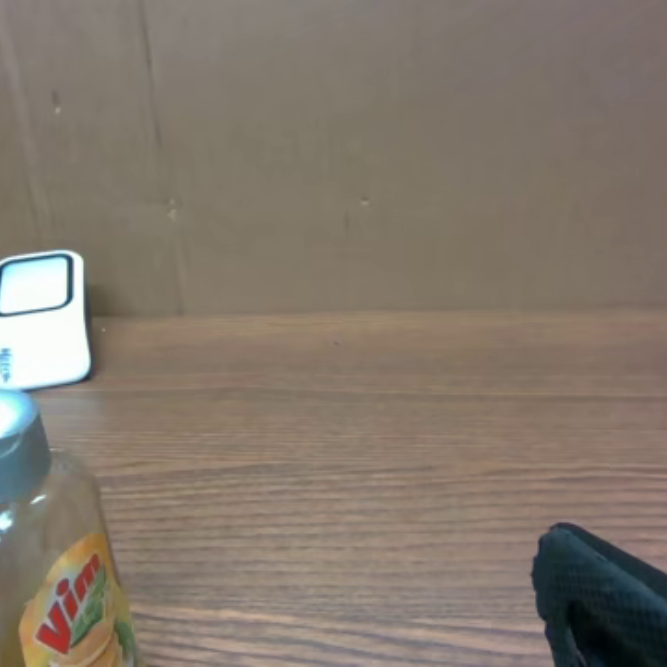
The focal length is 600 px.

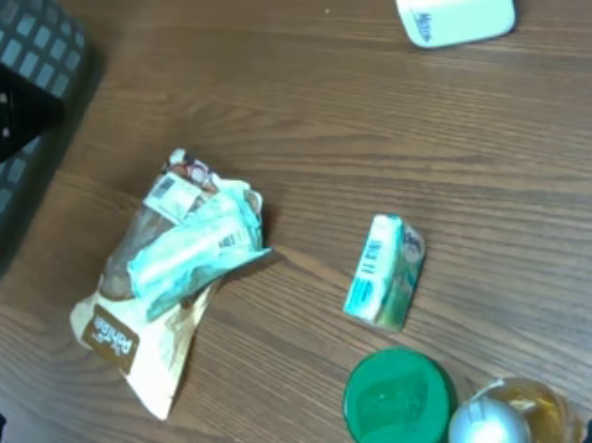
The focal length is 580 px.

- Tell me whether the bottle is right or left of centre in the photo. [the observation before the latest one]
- left
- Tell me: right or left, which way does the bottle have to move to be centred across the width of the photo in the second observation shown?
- left
